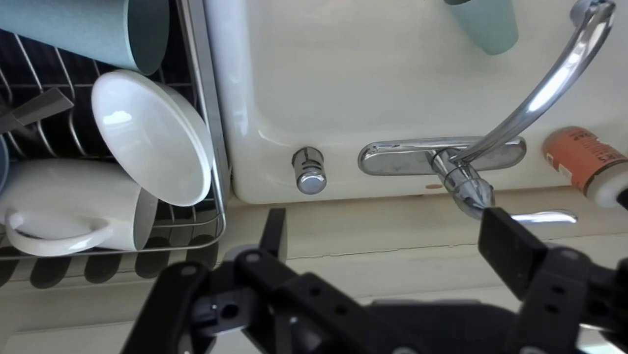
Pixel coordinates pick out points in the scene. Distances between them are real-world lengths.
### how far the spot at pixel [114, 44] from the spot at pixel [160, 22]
1.8 inches

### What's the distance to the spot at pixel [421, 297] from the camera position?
19.9 inches

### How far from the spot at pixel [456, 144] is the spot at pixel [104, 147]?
18.0 inches

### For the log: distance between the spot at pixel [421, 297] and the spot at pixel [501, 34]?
16.9 inches

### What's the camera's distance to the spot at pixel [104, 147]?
16.1 inches

